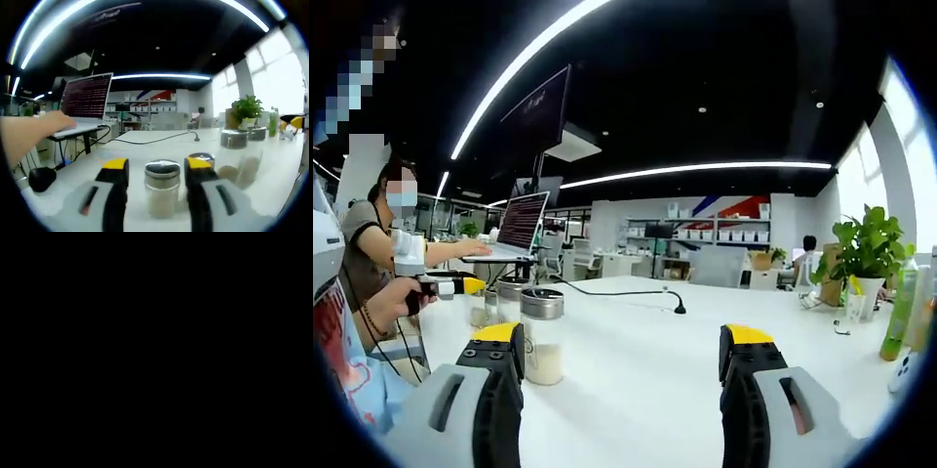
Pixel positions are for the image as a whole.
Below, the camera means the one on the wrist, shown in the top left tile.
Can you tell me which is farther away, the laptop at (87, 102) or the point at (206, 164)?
laptop at (87, 102)
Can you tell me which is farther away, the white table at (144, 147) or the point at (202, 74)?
point at (202, 74)
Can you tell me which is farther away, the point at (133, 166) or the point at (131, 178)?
point at (133, 166)
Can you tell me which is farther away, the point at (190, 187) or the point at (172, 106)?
point at (172, 106)
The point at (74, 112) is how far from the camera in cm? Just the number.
37.0
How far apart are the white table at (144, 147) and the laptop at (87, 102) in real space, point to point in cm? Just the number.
35.9
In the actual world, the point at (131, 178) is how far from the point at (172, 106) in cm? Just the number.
521.0
